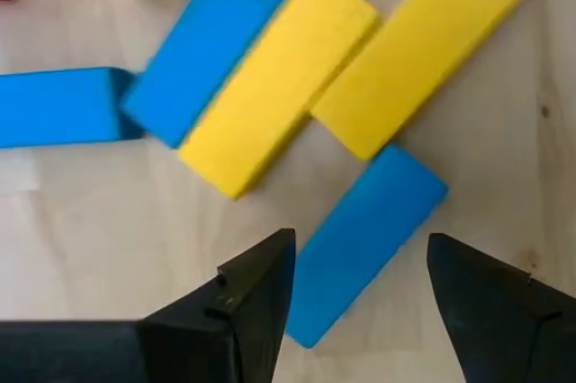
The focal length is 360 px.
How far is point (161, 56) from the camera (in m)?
0.115
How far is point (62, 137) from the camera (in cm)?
12.3
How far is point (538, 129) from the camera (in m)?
0.121
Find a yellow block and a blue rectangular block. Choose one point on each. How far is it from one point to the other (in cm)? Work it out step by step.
Yellow block: pixel (446, 18), depth ≈ 10.5 cm
Blue rectangular block: pixel (48, 107), depth ≈ 12.1 cm
Difference in the image plane ≈ 13.3 cm
Depth difference = 12.1 − 10.5 = 1.6 cm
Total distance = √(difference in the image plane² + depth difference²) = √(13.3² + 1.6²) = 13.4 cm
